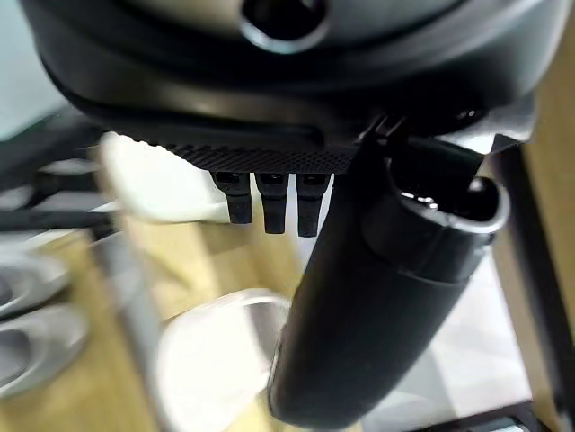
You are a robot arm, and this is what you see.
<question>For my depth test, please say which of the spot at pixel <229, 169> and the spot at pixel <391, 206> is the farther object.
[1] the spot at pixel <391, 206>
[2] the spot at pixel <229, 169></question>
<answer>[2]</answer>
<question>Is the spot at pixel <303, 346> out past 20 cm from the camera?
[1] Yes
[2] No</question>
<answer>[2]</answer>
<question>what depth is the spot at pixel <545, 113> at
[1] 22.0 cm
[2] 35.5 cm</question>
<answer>[1]</answer>
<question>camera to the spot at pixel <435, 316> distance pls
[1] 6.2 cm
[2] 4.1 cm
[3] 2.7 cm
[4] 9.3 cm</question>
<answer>[1]</answer>
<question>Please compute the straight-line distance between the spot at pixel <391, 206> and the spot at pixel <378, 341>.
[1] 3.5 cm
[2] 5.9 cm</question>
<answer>[1]</answer>
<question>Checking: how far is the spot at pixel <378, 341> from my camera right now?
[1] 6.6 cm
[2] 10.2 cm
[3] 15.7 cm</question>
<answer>[1]</answer>
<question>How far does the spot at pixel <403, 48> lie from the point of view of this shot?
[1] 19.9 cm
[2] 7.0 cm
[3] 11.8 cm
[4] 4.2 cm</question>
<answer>[4]</answer>
